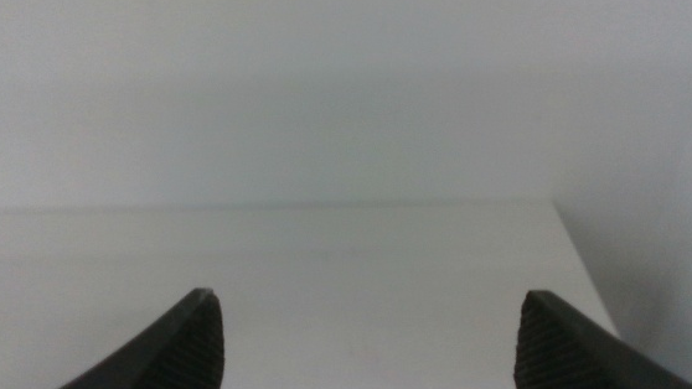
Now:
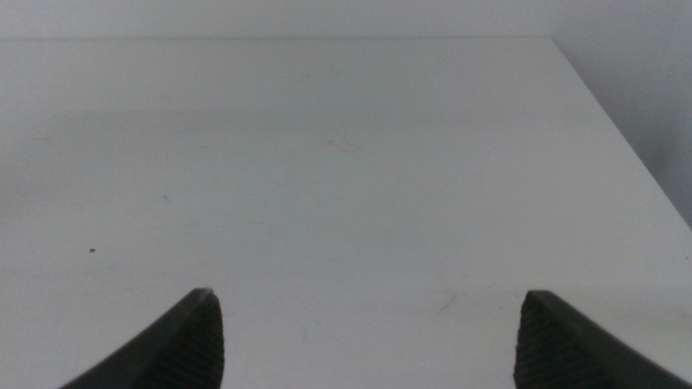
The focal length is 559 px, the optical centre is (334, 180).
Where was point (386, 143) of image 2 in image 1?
[405, 354]
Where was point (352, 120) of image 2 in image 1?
[373, 321]
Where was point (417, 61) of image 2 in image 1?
[430, 232]
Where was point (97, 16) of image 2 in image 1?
[132, 184]
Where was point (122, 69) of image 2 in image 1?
[157, 247]
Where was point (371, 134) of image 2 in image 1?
[391, 341]
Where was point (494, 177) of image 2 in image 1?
out of view
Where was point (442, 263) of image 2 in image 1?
out of view
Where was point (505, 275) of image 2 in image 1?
out of view
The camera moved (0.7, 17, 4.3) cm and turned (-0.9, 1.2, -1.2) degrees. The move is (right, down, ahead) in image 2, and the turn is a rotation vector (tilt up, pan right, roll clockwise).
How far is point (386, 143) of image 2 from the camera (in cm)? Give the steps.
Same point in image 1: (405, 354)
Lens distortion: small
Corrected for the turn = (405, 354) rotated by (0.9, -1.2, 1.2) degrees = (389, 345)
Shift in y = 345 - 143 = 202 px
Pixels from centre = 345 - 180 = 165 px
Depth = (focal length * move down - pixels from centre * move ahead) / shift = (559 * 17 - 165 * 4.3) / 202 = (9503 - 709.5) / 202 = 8793.5 / 202 = 43.5 cm
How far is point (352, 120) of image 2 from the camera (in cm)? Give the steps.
Same point in image 1: (373, 321)
Lens distortion: small
Corrected for the turn = (373, 321) rotated by (0.9, -1.2, 1.2) degrees = (358, 312)
Shift in y = 312 - 120 = 192 px
Pixels from centre = 312 - 180 = 132 px
Depth = (focal length * move down - pixels from centre * move ahead) / shift = (559 * 17 - 132 * 4.3) / 192 = (9503 - 567.6) / 192 = 8935.4 / 192 = 46.5 cm
